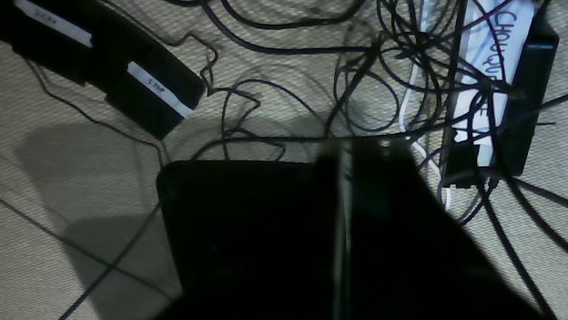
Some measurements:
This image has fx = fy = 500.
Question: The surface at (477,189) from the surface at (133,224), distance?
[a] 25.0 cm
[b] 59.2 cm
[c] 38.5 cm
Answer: b

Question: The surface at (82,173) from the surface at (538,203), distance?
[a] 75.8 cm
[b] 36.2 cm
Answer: a

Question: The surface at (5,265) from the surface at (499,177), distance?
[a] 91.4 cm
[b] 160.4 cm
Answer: a

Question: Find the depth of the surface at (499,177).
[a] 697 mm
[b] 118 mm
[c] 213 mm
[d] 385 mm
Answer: a

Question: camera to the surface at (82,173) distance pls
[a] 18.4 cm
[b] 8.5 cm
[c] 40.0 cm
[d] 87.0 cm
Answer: d

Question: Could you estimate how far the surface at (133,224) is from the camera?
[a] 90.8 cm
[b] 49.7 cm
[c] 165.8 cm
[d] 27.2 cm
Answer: a

